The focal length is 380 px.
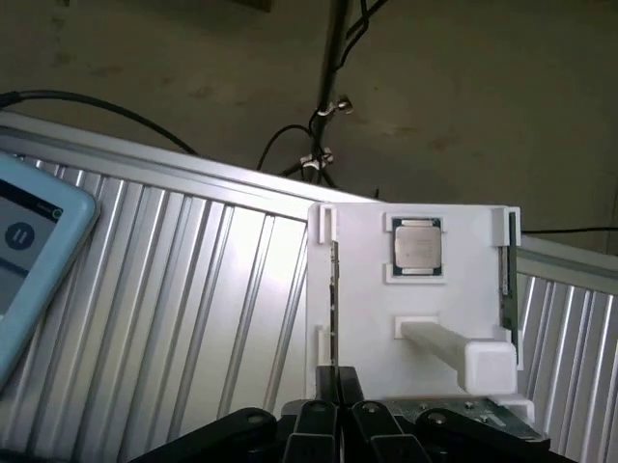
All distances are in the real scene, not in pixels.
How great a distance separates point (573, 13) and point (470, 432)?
5.845ft

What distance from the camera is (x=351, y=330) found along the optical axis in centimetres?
34.9

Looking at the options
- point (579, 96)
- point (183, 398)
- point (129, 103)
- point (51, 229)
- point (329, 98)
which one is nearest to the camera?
point (51, 229)

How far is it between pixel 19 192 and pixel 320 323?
28.4 cm

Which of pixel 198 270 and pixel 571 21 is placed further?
pixel 571 21

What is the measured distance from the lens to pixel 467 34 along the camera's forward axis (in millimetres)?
1324

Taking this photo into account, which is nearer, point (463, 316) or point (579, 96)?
point (463, 316)

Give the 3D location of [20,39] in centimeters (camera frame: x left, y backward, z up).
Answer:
(94.4, -123.6, 64.8)

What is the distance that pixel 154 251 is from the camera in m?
0.355

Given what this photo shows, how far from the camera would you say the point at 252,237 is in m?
0.359

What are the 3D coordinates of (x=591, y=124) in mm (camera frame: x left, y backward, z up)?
(-998, -1323, 392)

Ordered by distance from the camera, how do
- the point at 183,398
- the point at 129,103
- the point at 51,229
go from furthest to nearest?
1. the point at 129,103
2. the point at 183,398
3. the point at 51,229

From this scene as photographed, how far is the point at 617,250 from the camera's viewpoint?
1.278 m

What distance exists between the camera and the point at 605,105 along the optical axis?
133.6 centimetres

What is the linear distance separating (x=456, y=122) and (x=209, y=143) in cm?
83.4

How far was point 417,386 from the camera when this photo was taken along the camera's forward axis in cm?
34.6

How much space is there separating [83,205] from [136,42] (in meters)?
1.189

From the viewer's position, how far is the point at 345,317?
35.0 cm

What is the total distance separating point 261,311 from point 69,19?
4.647 feet

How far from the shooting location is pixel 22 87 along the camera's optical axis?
47.94 inches

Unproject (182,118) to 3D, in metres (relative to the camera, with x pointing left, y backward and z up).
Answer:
(0.410, -1.240, 0.386)

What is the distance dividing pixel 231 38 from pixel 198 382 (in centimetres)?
124.2
